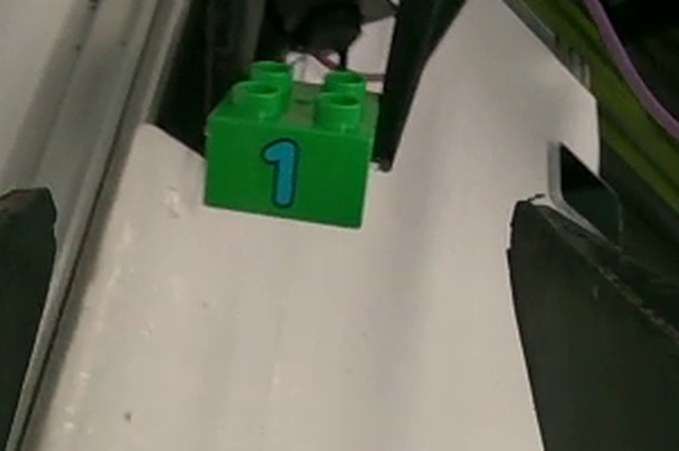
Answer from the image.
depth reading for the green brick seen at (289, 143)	0.17 m.
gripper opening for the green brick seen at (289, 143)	0.03 m.
